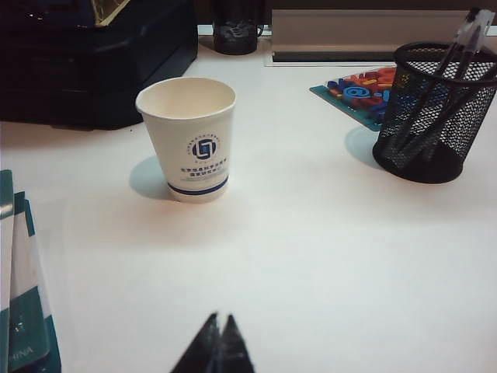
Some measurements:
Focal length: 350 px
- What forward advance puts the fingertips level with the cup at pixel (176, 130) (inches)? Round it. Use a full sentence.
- Along the gripper's pointing direction, the cup at pixel (176, 130) lies ahead of the fingertips by 7 inches.
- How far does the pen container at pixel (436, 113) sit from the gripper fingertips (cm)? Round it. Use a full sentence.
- Measured from the fingertips, the pen container at pixel (436, 113) is 26 centimetres away.
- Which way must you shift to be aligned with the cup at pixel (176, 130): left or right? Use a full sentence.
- The side of the gripper that the cup at pixel (176, 130) is on is the left.
